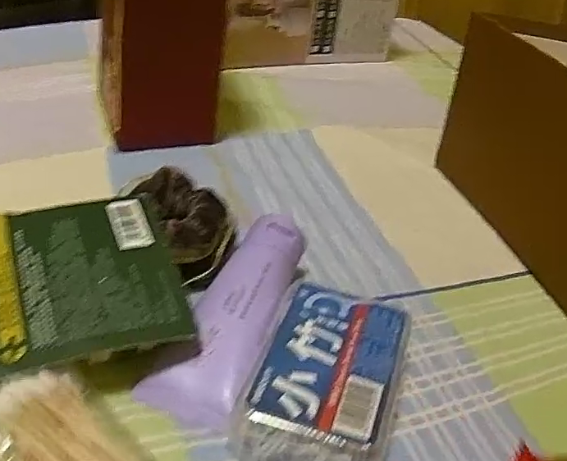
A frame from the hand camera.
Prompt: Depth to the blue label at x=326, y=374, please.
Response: 23 centimeters.

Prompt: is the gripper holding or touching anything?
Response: nothing that i can see

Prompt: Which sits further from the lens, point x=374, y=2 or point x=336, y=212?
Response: Point x=374, y=2.

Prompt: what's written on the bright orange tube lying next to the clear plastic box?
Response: the tube next to the clear box is actually light purple, and its small print is too blurry to read.

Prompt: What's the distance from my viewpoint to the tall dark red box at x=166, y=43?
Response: 36 centimeters.

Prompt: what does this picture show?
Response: a few small items, including a tube, a green package, a clear plastic box with a blue label and a dark scrunchie, lie on a checked and striped cloth with some boxes around them.

